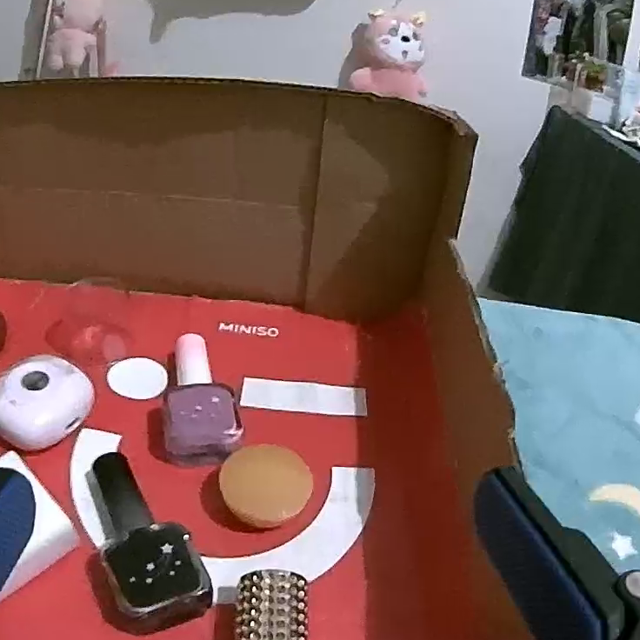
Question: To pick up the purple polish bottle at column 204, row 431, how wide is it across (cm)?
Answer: 3.2 centimetres.

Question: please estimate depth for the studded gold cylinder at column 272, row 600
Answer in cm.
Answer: 15.8 centimetres.

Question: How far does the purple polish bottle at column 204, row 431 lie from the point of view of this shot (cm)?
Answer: 22.8 centimetres.

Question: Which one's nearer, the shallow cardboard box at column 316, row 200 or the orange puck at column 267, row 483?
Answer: The orange puck.

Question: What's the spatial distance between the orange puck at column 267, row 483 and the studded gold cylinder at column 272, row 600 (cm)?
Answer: 5.6 centimetres.

